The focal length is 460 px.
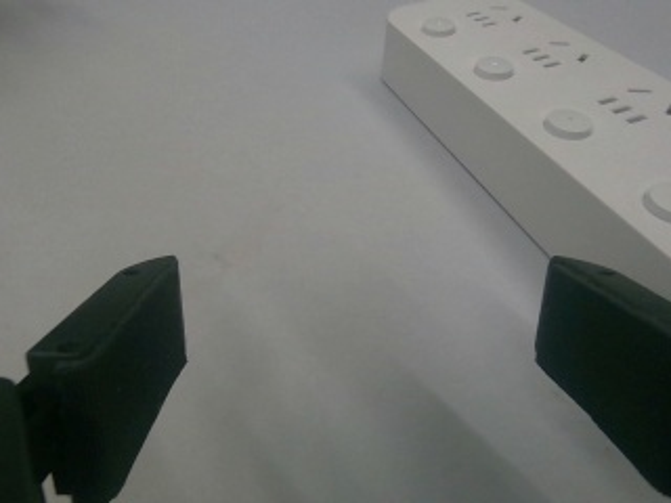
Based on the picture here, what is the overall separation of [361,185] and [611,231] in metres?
0.088

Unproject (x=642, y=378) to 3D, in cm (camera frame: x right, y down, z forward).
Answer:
(4.8, 2.0, 7.3)

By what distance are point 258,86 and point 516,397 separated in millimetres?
189

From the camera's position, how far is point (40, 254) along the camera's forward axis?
0.160 m

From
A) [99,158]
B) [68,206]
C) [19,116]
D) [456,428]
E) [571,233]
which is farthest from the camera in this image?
[19,116]

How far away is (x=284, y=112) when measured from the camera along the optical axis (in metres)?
0.220

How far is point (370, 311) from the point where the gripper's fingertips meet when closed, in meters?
0.034

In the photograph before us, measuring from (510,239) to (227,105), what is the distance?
147 millimetres

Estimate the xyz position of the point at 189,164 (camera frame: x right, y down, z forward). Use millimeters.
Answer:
(-63, -38, 194)

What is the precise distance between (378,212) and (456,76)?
6.0 centimetres

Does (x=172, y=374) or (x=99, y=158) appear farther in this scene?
(x=99, y=158)

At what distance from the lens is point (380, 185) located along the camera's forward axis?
0.183 meters

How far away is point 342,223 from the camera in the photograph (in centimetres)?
16.9

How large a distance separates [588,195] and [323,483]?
0.349 ft

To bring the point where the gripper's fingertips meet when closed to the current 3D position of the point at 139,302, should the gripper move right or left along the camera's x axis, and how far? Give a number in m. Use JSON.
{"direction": "left", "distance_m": 0.035}

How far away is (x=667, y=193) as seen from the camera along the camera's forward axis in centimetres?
12.8

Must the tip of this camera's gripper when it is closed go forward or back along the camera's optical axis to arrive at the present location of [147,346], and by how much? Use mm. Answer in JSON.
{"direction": "back", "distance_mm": 38}

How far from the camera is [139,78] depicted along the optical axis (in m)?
0.244

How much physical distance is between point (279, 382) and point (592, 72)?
15.9 cm

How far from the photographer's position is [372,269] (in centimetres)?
15.5

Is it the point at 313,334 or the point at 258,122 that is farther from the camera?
the point at 258,122

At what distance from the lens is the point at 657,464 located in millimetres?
72

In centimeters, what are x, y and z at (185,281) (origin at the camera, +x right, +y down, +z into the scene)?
(-5.1, 1.0, 15.2)

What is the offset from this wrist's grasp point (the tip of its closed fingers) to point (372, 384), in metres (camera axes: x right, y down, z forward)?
(0.008, 0.031, 0.015)

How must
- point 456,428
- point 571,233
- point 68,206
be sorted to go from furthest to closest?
point 68,206, point 571,233, point 456,428

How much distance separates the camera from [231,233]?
6.53 inches

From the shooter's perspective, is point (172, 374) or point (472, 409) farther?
point (472, 409)
